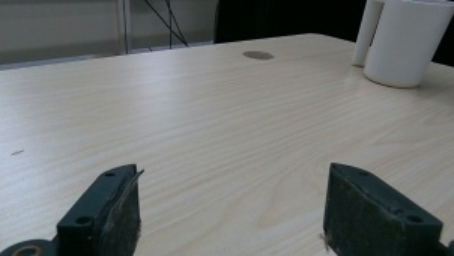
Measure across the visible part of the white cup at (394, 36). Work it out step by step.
Physical size ≈ 10.2 cm
Edge pixels: (361, 28), (437, 48)
Apparent size = √((437 - 361)² + (48 - 28)²) = 79 px
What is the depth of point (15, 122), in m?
0.270
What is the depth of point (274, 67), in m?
0.453
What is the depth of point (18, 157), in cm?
22.8
